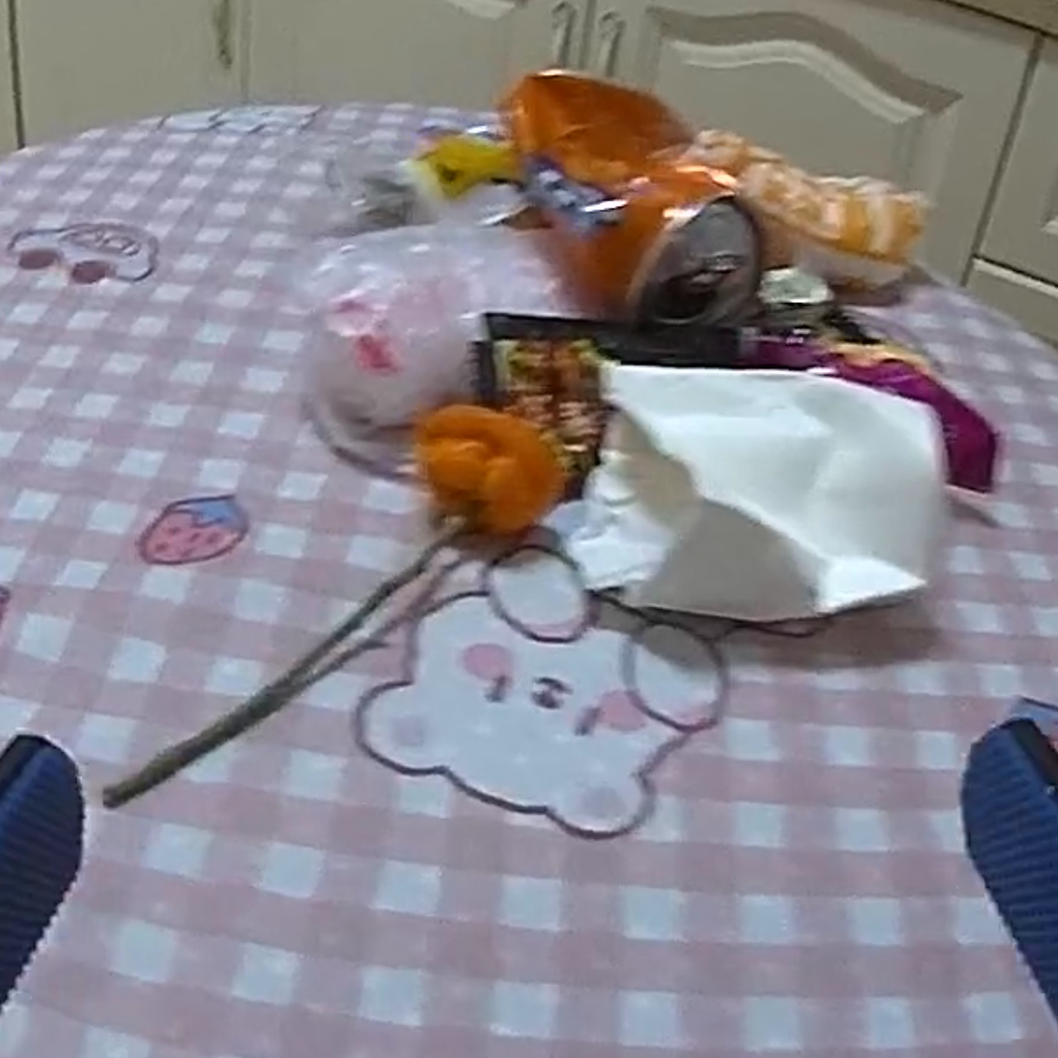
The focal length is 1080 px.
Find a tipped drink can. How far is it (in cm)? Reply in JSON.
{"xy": [693, 271], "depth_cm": 32.5}
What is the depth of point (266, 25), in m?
1.106
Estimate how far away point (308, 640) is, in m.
0.250
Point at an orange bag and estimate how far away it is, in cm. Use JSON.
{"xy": [597, 132], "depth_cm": 36.8}
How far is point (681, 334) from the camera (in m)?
0.328
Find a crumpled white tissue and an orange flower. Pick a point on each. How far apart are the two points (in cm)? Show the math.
Crumpled white tissue: at (754, 490), depth ≈ 26.2 cm
Orange flower: at (492, 473), depth ≈ 27.0 cm
Offset in the image plane ≈ 6.5 cm
Depth offset = 27.0 - 26.2 = 0.8 cm
Distance = √(offset in the image plane² + depth offset²) = √(6.5² + 0.8²) = 6.5 cm
